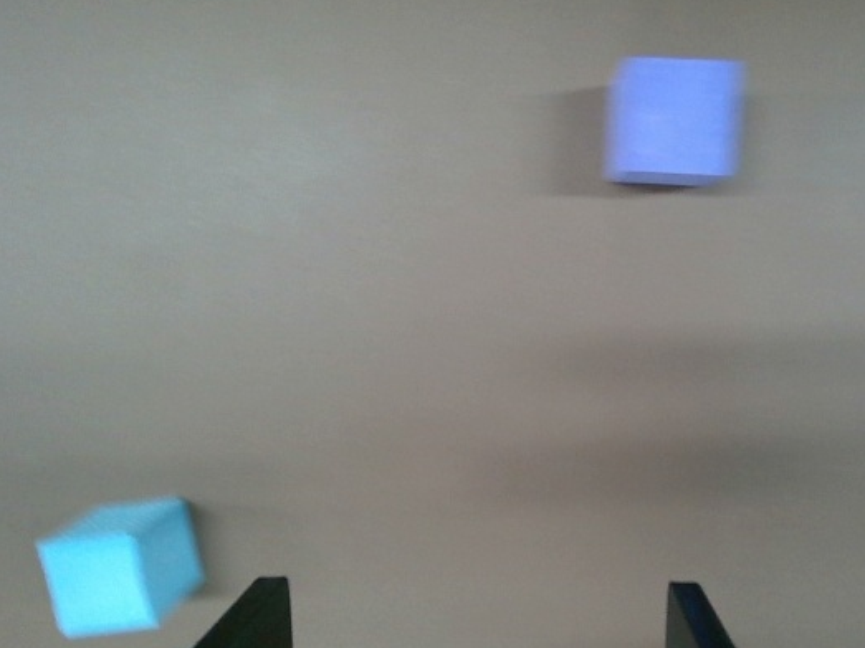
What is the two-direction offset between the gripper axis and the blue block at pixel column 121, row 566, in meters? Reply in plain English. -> The alignment correction needed for the blue block at pixel column 121, row 566 in gripper coordinates is 0.235 meters left and 0.091 meters down.
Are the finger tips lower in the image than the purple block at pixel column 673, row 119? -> Yes.
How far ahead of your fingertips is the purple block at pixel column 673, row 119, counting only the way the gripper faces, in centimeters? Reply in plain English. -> The remaining forward travel before the fingers are even with the purple block at pixel column 673, row 119 is 20.5 centimeters.
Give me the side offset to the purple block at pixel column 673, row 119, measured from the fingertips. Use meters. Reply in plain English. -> The side-to-side move that centers the gripper on the purple block at pixel column 673, row 119 is 0.093 meters right.
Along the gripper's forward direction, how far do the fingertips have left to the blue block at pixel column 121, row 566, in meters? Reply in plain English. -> Along where the gripper points, the separation between its tips and the blue block at pixel column 121, row 566 is 0.217 meters.
